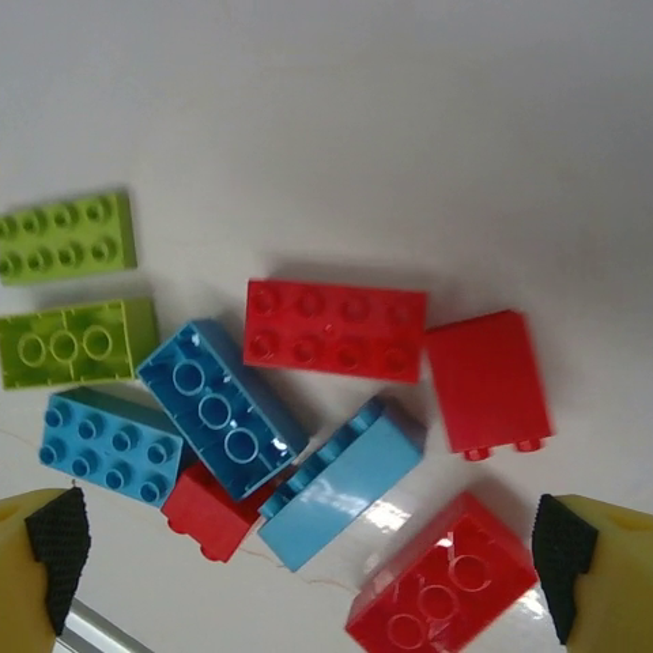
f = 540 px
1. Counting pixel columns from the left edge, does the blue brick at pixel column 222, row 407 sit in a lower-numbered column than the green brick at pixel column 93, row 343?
no
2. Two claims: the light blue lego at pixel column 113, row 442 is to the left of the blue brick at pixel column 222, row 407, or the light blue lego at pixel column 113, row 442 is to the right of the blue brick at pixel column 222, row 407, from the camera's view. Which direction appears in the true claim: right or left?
left
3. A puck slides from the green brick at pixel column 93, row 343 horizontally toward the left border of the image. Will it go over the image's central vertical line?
no
